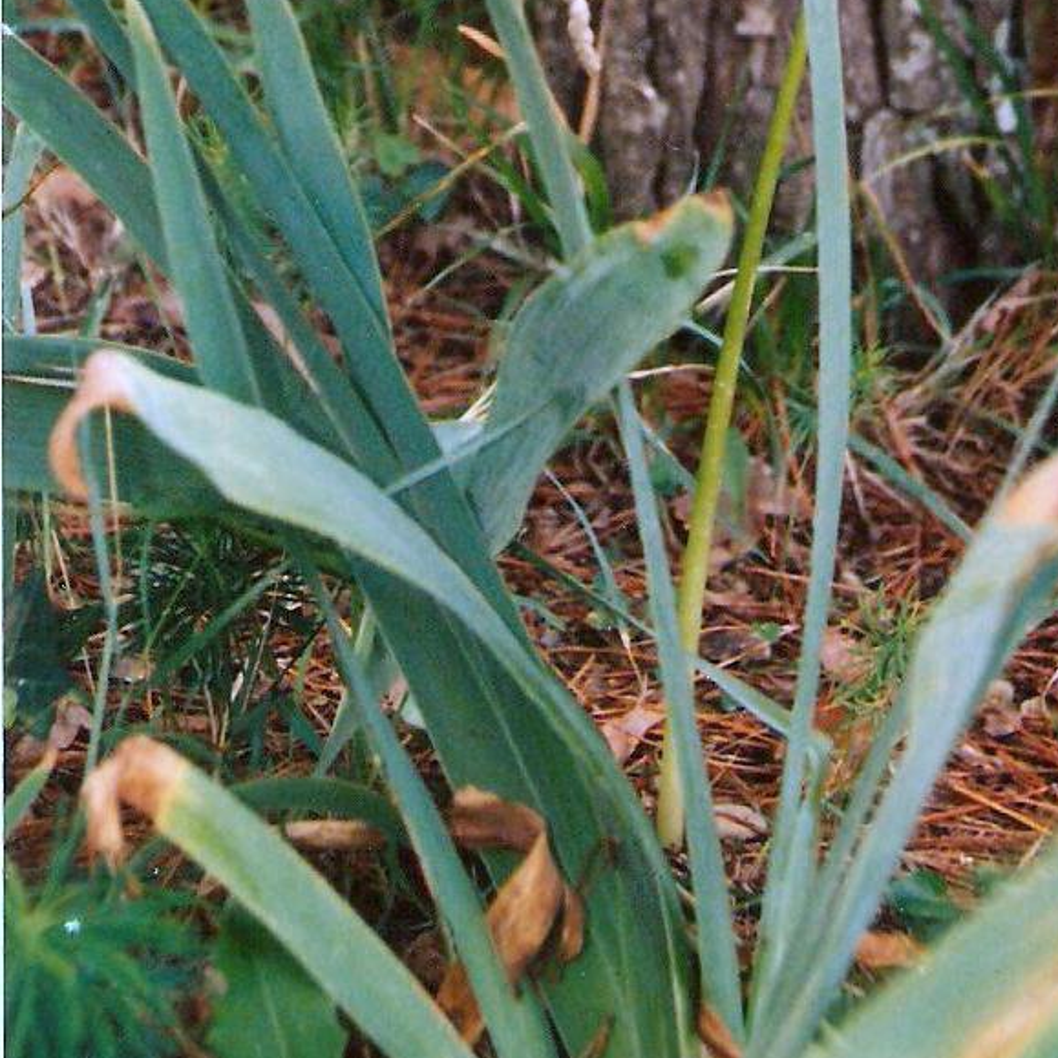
sensor-to-green strap-shaped leaf at (572, 236) distance (inches)	36.2
the leaf with browning tip at (585, 344) grasp width (inches)	1.5
the green flower stem camera distance (inches)	38.1
